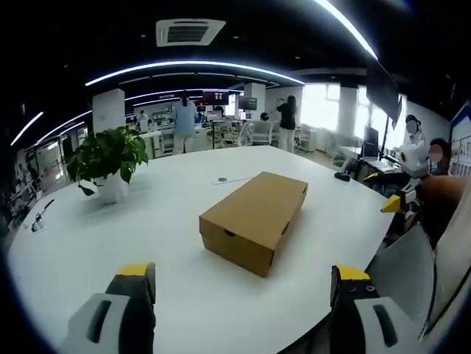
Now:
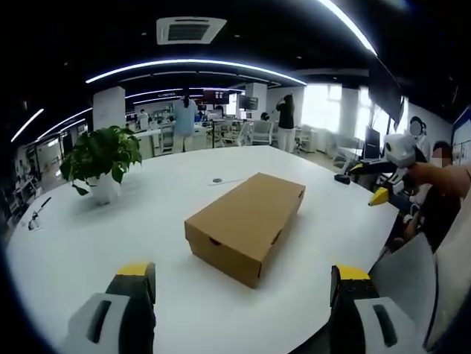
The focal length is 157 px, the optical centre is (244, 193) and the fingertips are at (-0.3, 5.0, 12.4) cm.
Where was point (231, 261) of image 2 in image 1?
[243, 252]
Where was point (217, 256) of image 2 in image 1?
[229, 249]
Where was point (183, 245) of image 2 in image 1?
[194, 241]
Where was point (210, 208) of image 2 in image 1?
[223, 204]
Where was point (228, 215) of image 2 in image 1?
[239, 210]
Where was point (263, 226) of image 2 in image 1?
[272, 219]
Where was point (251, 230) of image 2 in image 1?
[262, 223]
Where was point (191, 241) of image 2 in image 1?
[205, 234]
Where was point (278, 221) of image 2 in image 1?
[285, 215]
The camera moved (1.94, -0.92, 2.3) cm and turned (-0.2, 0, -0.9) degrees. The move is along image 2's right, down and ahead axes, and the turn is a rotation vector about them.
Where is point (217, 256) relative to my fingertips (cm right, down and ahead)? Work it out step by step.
Match in image 1: (229, 249)
Lens distortion: too large to triangulate
Depth ≈ 25.7 cm
Right of the camera ≈ -4.6 cm
Down from the camera ≈ 11.0 cm
Offset = (right, down, depth) - fingertips = (-4.6, 11.0, 25.7) - (-0.3, 5.0, 12.4) = (-4.3, 6.0, 13.3) cm
Would closing now pinch that exact spot? no
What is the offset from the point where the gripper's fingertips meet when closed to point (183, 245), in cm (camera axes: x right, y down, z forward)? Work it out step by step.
Match in image 1: (194, 241)
Lens distortion: too large to triangulate
Depth ≈ 33.2 cm
Right of the camera ≈ -14.1 cm
Down from the camera ≈ 12.1 cm
Offset = (right, down, depth) - fingertips = (-14.1, 12.1, 33.2) - (-0.3, 5.0, 12.4) = (-13.8, 7.1, 20.8) cm
Would closing now pinch that exact spot? no
